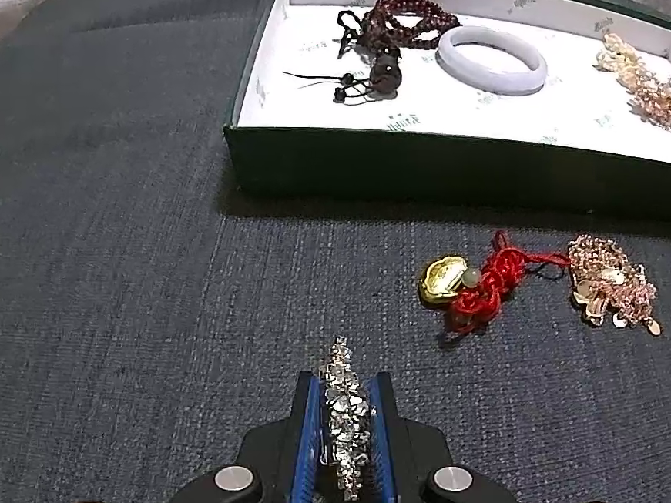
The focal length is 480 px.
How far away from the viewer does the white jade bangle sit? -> 24.5 cm
